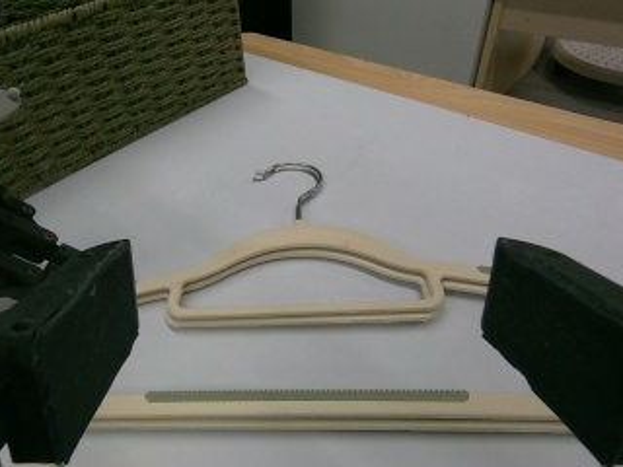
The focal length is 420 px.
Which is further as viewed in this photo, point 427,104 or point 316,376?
point 427,104

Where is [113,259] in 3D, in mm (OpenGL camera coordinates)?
(-40, -5, -81)

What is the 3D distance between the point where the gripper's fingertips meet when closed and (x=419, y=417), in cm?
12.0

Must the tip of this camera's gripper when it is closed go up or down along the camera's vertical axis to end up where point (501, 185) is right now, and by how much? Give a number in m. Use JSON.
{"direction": "up", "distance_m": 0.041}

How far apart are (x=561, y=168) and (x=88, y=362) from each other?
34.8cm

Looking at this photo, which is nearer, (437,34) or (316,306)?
(316,306)

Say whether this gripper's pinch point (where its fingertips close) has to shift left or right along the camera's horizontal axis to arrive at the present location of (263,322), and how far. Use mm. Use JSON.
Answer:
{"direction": "left", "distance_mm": 25}

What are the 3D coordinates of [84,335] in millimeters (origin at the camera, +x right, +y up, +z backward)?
(-39, -18, -70)

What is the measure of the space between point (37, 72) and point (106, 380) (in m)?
0.316

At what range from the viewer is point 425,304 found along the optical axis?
233mm

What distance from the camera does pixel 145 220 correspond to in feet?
0.998

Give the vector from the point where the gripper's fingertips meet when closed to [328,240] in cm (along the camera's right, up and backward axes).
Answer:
(1.2, 0.2, -15.9)

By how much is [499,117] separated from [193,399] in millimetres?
379

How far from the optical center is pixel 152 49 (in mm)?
361

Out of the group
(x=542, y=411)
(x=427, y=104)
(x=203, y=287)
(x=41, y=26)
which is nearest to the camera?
(x=542, y=411)

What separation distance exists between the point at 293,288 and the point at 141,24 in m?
0.265

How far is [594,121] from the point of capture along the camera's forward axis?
1.349 ft

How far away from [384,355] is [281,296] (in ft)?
0.220

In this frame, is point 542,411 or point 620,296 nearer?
point 620,296

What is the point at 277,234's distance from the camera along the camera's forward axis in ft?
0.918

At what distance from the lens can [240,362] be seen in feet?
0.717

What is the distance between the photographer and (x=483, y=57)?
1367 mm

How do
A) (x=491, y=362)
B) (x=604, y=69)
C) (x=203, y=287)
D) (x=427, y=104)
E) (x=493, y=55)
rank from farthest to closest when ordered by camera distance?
(x=604, y=69), (x=493, y=55), (x=427, y=104), (x=203, y=287), (x=491, y=362)

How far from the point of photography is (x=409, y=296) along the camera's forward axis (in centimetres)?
24.6

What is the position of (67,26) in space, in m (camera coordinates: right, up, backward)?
(-0.185, 0.157, -0.302)

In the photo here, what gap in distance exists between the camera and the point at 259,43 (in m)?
0.595

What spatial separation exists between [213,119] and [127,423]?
29.7cm
